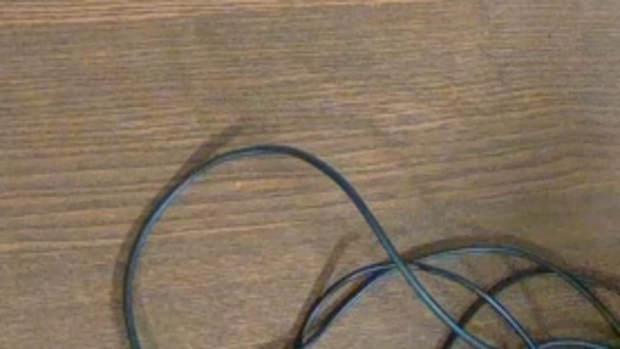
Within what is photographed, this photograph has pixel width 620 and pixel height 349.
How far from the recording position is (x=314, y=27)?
367mm

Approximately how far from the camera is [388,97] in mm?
368

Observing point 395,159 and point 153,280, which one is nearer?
point 153,280

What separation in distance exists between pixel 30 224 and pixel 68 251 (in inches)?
0.80

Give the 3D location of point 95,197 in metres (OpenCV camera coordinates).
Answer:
(-0.098, 0.011, 0.335)

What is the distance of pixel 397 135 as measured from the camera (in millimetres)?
366

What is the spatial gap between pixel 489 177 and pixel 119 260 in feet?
0.611

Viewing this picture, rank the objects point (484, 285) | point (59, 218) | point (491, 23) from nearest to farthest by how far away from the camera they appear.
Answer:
point (59, 218) < point (484, 285) < point (491, 23)

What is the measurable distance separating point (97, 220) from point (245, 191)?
0.069 metres

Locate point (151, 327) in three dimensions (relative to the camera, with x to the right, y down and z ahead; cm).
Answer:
(-7.2, 7.0, 33.0)

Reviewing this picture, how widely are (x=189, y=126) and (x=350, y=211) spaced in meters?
0.087

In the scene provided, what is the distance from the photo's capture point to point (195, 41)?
355 millimetres

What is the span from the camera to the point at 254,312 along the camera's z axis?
0.339 m

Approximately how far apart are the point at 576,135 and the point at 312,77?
14.4 cm

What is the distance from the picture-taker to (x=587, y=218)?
37.7cm

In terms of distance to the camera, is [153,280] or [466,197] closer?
[153,280]

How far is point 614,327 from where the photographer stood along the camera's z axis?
37.0cm

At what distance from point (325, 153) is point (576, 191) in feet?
0.444

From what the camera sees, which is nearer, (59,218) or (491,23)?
(59,218)

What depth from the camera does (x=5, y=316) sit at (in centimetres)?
32.0

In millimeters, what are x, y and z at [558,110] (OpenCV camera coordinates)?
(132, -33, 384)

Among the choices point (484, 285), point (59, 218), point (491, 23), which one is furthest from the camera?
point (491, 23)

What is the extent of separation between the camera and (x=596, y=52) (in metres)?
0.394
